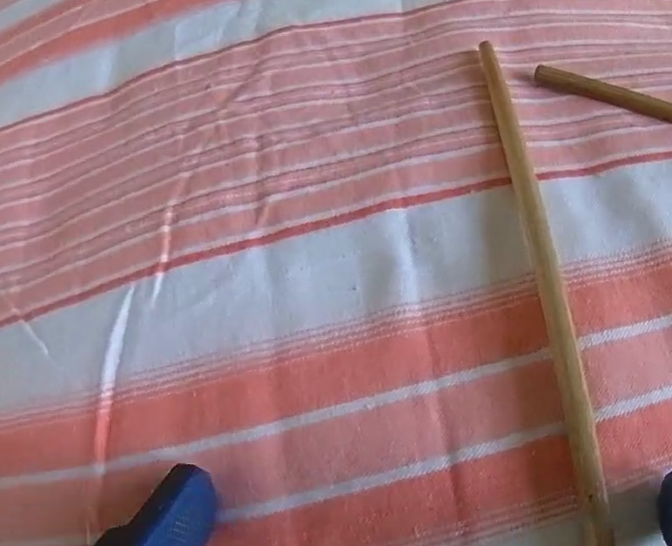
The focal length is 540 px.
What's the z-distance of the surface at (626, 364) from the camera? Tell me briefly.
It's 11.0cm away.

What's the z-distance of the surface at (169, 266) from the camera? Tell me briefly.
It's 13.9cm away.

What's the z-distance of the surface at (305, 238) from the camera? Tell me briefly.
It's 13.7cm away.

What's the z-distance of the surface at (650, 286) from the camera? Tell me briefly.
It's 11.8cm away.

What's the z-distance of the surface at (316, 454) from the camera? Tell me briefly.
It's 11.3cm away.

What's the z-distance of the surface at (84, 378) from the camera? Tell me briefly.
It's 12.9cm away.

